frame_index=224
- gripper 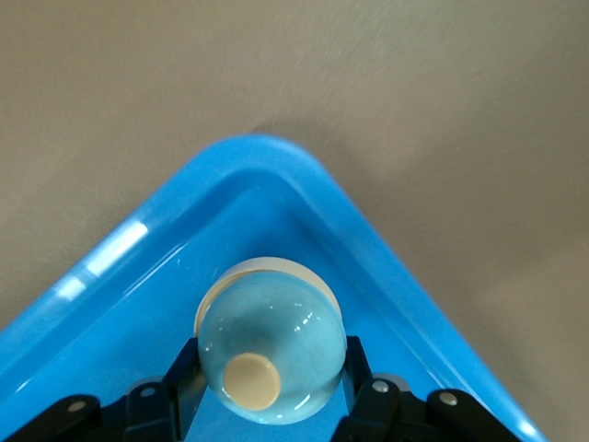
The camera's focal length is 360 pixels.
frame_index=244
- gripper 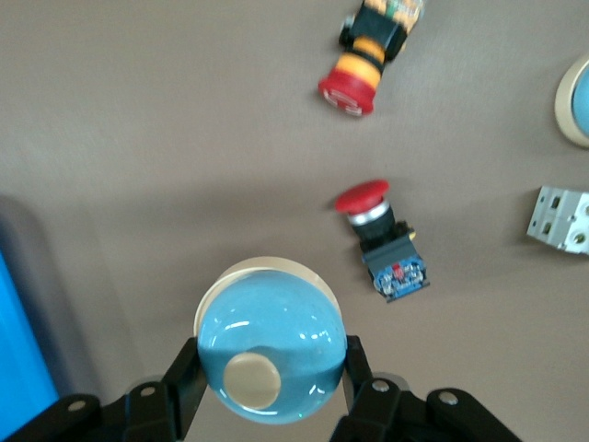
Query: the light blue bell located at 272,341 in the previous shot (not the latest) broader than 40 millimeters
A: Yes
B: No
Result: A
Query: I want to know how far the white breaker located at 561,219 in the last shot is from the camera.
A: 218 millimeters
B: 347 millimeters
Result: A
